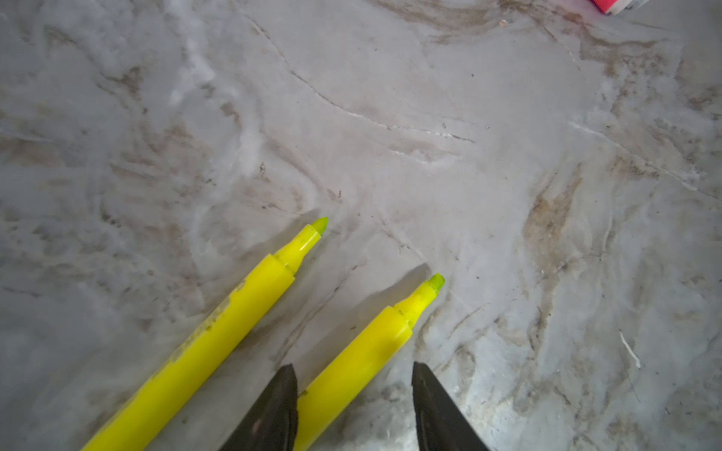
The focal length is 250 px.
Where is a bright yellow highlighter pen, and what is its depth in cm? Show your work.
Pixel: (129, 431)
Edges: (197, 327), (227, 355)
Size in the image = √((227 − 197)² + (355 − 327)²) = 41 px
Actual size ≈ 1.5 cm
Distance = focal length × actual size ÷ size in the image = 250 × 1.5 ÷ 41 = 9.1 cm
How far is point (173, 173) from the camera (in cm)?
11.3
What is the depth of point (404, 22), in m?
0.142
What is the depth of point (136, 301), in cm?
10.4
